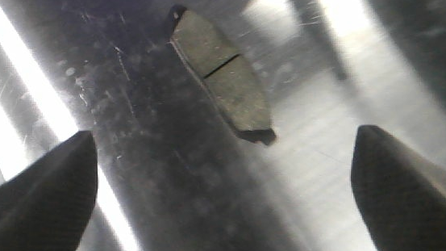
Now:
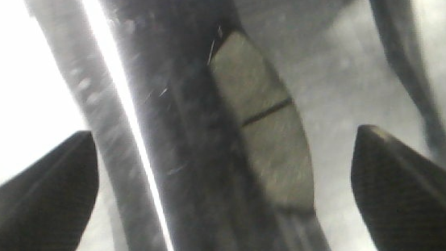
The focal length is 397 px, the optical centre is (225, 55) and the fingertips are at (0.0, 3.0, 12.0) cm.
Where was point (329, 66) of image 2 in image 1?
[263, 28]
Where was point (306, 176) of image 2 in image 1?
[262, 106]
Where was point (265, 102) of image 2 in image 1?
[220, 58]
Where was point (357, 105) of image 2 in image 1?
[290, 53]
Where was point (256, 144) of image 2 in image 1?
[219, 89]
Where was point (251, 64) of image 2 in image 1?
[204, 31]
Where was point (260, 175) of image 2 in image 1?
[226, 113]
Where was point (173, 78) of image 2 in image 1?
[144, 56]
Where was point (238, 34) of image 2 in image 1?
[190, 11]
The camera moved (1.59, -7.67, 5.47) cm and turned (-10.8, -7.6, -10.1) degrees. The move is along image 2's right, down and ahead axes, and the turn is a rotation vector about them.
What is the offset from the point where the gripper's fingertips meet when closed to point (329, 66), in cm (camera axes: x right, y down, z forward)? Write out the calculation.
Match in image 1: (263, 28)
Lens distortion: small
Without the rotation = (263, 28) rotated by (10.8, 7.6, 10.1) degrees = (330, -38)
Disparity in y = -38 - 66 = -104 px
Pixels from centre = -38 - 55 = -93 px
Depth = (focal length * move down - pixels from centre * move ahead) / disparity = (397 * (-7.67) - (-93) * 5.47) / (-104) = (-3044.99 - (-508.71)) / (-104) = -2536.28 / (-104) = 24.4 cm
Right of the camera = (x - centre x) * depth / focal length = (329 - 225) * 24.4 / 397 = 6.4 cm
Down from the camera = (y - centre y) * depth / focal length = (66 - 55) * 24.4 / 397 = 0.7 cm
From the fingertips = (right, down, depth) - fingertips = (6.4, 0.7, 24.4) - (0.0, 3.0, 12.0) = (6.4, -2.3, 12.4) cm
Would closing now pinch that exact spot? no
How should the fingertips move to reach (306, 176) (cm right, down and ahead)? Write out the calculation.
Match in image 1: (262, 106)
Lens distortion: small
Without the rotation = (262, 106) rotated by (10.8, 7.6, 10.1) degrees = (312, 42)
Disparity in y = 42 - 176 = -134 px
Pixels from centre = 42 - 55 = -13 px
Depth = (focal length * move down - pixels from centre * move ahead) / disparity = (397 * (-7.67) - (-13) * 5.47) / (-134) = (-3044.99 - (-71.11)) / (-134) = -2973.88 / (-134) = 22.2 cm
Right of the camera = (x - centre x) * depth / focal length = (306 - 225) * 22.2 / 397 = 4.5 cm
Down from the camera = (y - centre y) * depth / focal length = (176 - 55) * 22.2 / 397 = 6.8 cm
From the fingertips = (right, down, depth) - fingertips = (4.5, 6.8, 22.2) - (0.0, 3.0, 12.0) = (4.5, 3.8, 10.2) cm
Would closing now pinch that exact spot? no
